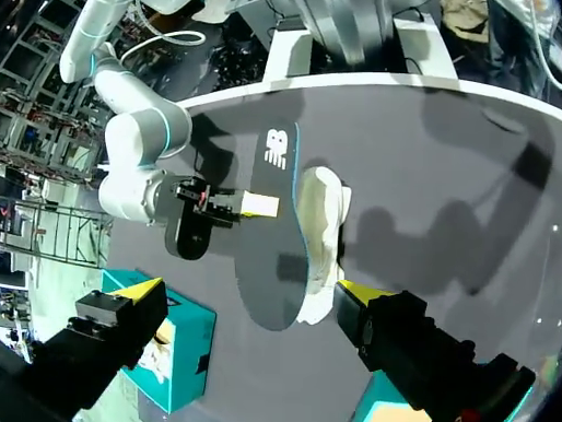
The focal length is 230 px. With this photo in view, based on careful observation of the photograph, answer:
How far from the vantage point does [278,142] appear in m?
0.284

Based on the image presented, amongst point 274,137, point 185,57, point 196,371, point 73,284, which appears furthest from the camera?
point 73,284

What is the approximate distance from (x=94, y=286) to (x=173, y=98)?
2501 millimetres

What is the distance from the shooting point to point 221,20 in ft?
4.730

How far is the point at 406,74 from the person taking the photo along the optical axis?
450 mm

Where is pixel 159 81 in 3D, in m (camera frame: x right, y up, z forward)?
(-1.502, 1.627, 2.279)

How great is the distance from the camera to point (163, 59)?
237.9 cm

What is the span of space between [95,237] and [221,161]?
105.77 inches

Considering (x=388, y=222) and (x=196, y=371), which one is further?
(x=196, y=371)

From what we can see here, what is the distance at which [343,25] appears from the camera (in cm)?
55.0

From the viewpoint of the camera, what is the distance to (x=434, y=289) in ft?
1.170

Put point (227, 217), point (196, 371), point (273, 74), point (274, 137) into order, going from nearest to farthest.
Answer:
point (274, 137) → point (227, 217) → point (196, 371) → point (273, 74)

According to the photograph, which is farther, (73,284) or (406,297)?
(73,284)

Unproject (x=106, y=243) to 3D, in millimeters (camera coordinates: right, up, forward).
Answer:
(-1927, -389, 2033)

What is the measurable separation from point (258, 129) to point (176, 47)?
297.7 centimetres

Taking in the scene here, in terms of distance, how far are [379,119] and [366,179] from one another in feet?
0.483

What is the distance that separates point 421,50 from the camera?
633 millimetres

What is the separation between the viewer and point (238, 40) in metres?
1.773

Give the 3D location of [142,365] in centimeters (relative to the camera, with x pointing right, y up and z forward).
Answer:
(-38.1, -45.6, 46.6)

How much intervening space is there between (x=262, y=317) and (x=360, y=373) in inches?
12.49

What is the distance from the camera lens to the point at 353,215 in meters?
0.448

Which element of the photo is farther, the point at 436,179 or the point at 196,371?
the point at 196,371

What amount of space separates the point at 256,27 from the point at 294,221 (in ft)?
4.296
